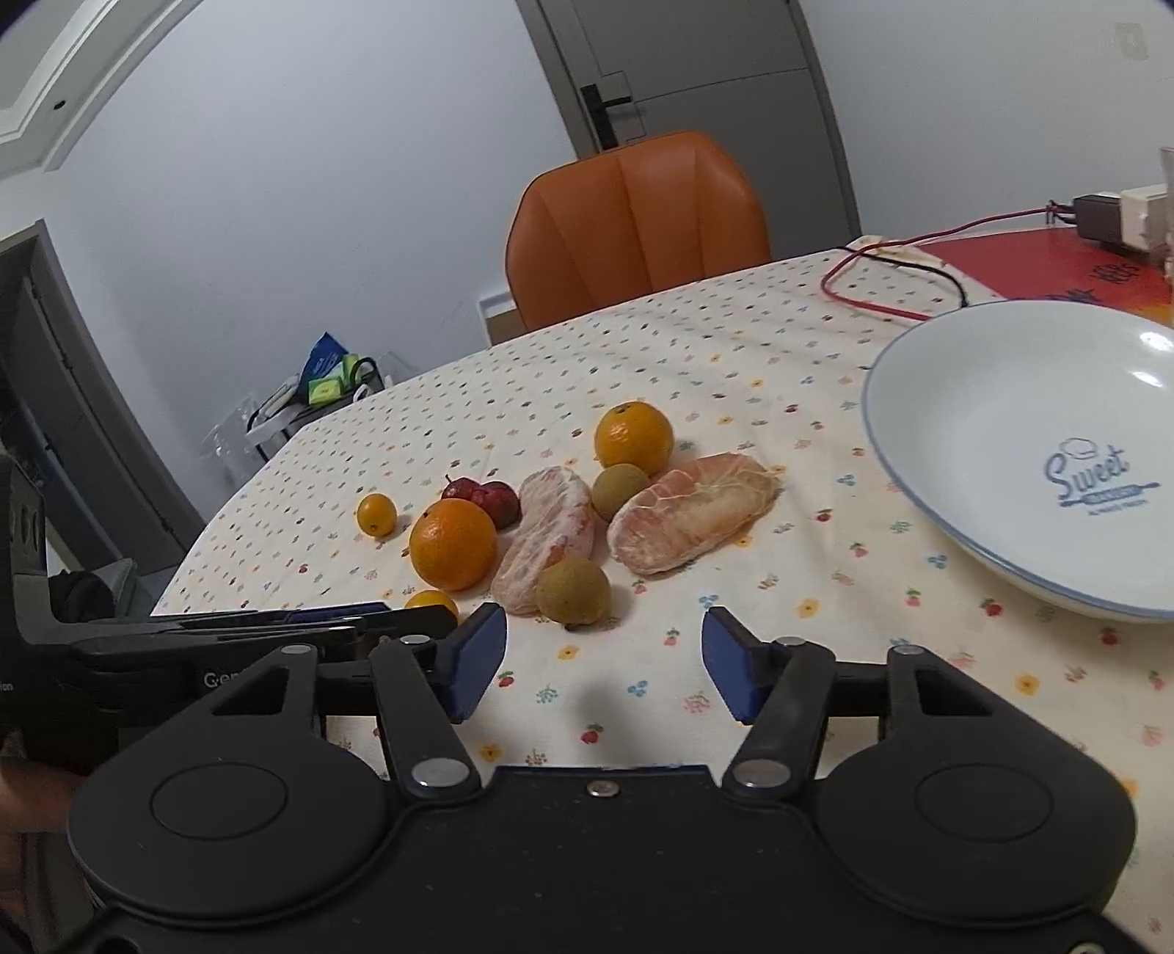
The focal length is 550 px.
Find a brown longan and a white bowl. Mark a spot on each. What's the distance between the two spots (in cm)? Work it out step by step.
Brown longan: pixel (573, 589), depth ~ 20.0 cm
White bowl: pixel (954, 485), depth ~ 18.6 cm
Offset across the image ~ 15.5 cm
Depth offset = 20.0 - 18.6 = 1.4 cm
Total distance = sqrt(offset across the image**2 + depth offset**2) = sqrt(15.5**2 + 1.4**2) = 15.6 cm
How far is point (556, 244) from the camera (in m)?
0.961
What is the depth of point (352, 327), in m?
1.962
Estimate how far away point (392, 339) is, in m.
1.990
